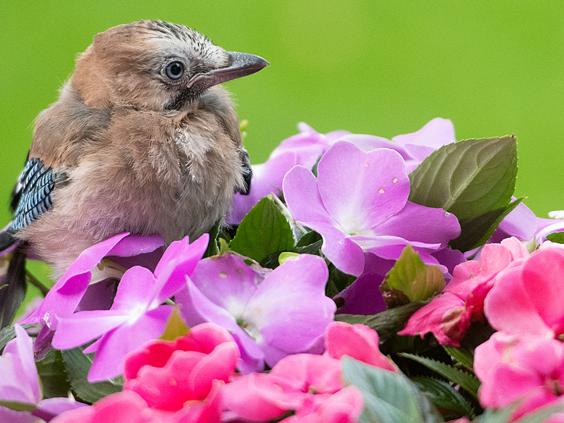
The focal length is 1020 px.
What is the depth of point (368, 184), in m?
0.28
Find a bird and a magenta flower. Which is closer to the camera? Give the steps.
Bird: at (132, 145), depth ≈ 35.2 cm
Magenta flower: at (364, 207), depth ≈ 28.2 cm
Compare the depths: 28.2 < 35.2
Answer: magenta flower
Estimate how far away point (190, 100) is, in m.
0.39
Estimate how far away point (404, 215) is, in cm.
28.0
